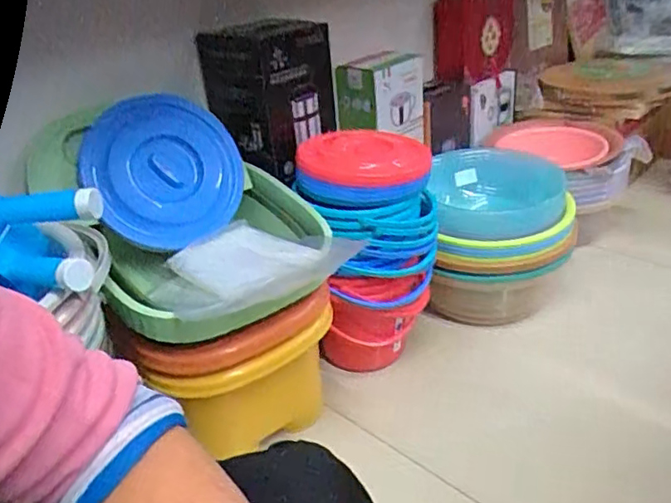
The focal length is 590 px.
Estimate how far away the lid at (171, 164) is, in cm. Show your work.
Edges: (77, 173), (244, 173)
Actual size ~ 27.0 cm
Size in the image = 244 - 77 = 167 px
Depth = focal length * actual size / size in the image = 590 * 27.0 / 167 = 95.4 cm
